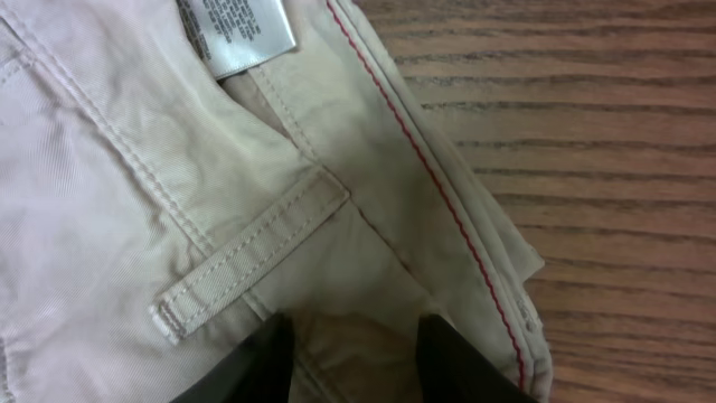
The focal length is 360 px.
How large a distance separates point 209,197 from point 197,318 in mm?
38

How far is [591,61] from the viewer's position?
0.115 meters

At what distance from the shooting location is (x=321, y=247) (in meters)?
0.110

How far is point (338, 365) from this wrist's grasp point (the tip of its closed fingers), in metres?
0.023

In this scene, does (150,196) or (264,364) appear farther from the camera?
(150,196)

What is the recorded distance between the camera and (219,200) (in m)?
0.113

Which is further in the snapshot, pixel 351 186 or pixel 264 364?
pixel 351 186

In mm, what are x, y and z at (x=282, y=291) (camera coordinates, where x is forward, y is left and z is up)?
(111, 22, -28)

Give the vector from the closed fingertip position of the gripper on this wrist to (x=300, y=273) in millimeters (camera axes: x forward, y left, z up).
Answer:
(15, 16, 13)

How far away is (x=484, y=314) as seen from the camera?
0.106 metres

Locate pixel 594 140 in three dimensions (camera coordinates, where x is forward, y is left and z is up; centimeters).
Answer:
(11.6, -7.7, 1.9)

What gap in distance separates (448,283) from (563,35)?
0.087 meters

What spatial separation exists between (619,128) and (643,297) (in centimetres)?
5.5

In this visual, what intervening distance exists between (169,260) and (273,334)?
55mm

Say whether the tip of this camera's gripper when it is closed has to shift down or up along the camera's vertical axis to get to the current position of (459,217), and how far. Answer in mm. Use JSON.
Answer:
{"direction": "up", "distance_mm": 30}

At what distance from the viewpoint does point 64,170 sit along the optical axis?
0.384 feet

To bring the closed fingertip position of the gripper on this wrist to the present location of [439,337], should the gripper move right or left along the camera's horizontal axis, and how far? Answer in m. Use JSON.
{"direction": "right", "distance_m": 0.018}

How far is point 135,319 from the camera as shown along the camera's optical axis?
0.377 ft

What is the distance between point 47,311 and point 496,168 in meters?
0.157

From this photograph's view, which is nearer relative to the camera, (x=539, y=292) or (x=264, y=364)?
(x=264, y=364)

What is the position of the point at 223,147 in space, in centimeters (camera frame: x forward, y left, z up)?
(11.4, 4.1, 1.7)

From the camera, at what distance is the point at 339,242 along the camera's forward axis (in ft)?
0.360

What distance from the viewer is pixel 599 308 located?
0.385ft

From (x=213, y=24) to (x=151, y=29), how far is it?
0.064ft

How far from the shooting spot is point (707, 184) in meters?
0.114
